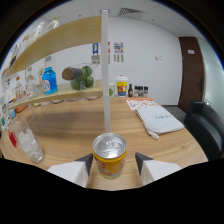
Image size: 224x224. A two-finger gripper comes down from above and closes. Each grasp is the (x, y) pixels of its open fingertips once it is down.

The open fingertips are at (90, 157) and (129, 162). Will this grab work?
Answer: Yes

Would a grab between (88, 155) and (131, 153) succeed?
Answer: Yes

